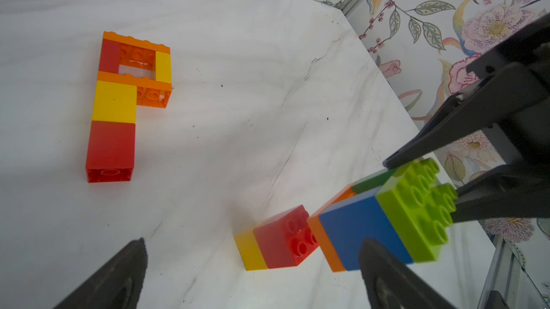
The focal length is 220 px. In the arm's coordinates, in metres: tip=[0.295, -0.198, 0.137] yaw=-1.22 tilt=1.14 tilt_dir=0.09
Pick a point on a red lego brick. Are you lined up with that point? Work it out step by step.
Red lego brick: at (112, 136)
Spot straight below the gripper: (178, 271)
Offset right in the image ≈ -0.077 m
Offset up in the image ≈ 0.084 m
Image right, in the arm's axes = (cos(yaw), sin(yaw)) = (cos(-1.22), sin(-1.22)) = (0.344, -0.939)
Image up, in the arm's axes = (-sin(yaw), cos(yaw)) = (0.939, 0.344)
Move = offset right × image right + offset up × image up = -0.077 × (0.344, -0.939) + 0.084 × (0.939, 0.344) = (0.052, 0.101) m
New position = tip + move = (0.295, -0.198) + (0.052, 0.101) = (0.347, -0.097) m
Length of the move = √(0.052² + 0.101²) = 0.114 m
Lined up (within 0.02 m)? 0.114 ≥ 0.02, so no
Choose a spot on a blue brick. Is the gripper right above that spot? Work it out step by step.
Blue brick: at (353, 220)
Spot straight below the gripper: (178, 271)
Offset right in the image ≈ 0.051 m
Offset up in the image ≈ 0.015 m
Image right, in the arm's axes = (cos(yaw), sin(yaw)) = (cos(-1.22), sin(-1.22)) = (0.344, -0.939)
Image up, in the arm's axes = (-sin(yaw), cos(yaw)) = (0.939, 0.344)
Move = offset right × image right + offset up × image up = 0.051 × (0.344, -0.939) + 0.015 × (0.939, 0.344) = (0.032, -0.043) m
New position = tip + move = (0.295, -0.198) + (0.032, -0.043) = (0.327, -0.241) m
Length of the move = √(0.032² + (-0.043)²) = 0.054 m
Lined up (within 0.02 m)? 0.054 ≥ 0.02, so no
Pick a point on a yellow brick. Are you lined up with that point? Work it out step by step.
Yellow brick: at (116, 96)
Spot straight below the gripper: (178, 271)
Offset right in the image ≈ -0.085 m
Offset up in the image ≈ 0.120 m
Image right, in the arm's axes = (cos(yaw), sin(yaw)) = (cos(-1.22), sin(-1.22)) = (0.344, -0.939)
Image up, in the arm's axes = (-sin(yaw), cos(yaw)) = (0.939, 0.344)
Move = offset right × image right + offset up × image up = -0.085 × (0.344, -0.939) + 0.120 × (0.939, 0.344) = (0.083, 0.121) m
New position = tip + move = (0.295, -0.198) + (0.083, 0.121) = (0.378, -0.077) m
Length of the move = √(0.083² + 0.121²) = 0.147 m
Lined up (within 0.02 m)? 0.147 ≥ 0.02, so no
